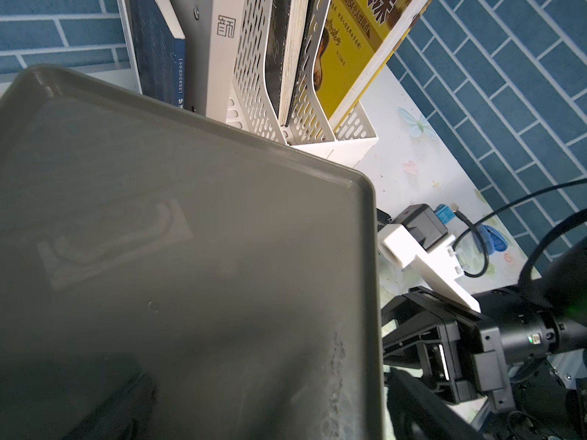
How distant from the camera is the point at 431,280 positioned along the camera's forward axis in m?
0.236

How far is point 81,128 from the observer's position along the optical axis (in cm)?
11.9

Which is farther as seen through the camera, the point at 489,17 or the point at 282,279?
the point at 489,17

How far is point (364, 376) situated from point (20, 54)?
22.06 inches

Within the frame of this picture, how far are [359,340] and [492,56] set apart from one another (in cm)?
68.7

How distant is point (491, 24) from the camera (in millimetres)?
560

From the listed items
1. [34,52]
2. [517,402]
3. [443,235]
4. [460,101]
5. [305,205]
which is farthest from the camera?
[460,101]

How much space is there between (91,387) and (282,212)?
10.9 centimetres

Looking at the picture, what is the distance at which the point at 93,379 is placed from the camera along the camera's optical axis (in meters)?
0.082

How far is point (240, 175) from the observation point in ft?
0.458

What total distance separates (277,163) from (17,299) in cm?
13.3

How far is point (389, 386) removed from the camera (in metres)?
0.090

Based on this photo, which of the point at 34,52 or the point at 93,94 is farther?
the point at 34,52

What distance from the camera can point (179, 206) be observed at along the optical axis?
12.0 centimetres

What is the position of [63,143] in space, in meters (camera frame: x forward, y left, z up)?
(0.112, 0.113, 0.036)

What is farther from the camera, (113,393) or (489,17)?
(489,17)

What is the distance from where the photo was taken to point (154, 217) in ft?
0.373

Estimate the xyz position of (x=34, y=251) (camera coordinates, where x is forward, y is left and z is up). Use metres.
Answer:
(0.091, 0.107, -0.012)

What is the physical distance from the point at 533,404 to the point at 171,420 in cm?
56.4

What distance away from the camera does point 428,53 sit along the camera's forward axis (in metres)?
0.653

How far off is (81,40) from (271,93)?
0.297 meters

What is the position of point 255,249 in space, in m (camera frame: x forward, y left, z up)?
(0.125, 0.020, -0.015)

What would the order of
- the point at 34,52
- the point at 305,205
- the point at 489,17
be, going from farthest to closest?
the point at 489,17, the point at 34,52, the point at 305,205
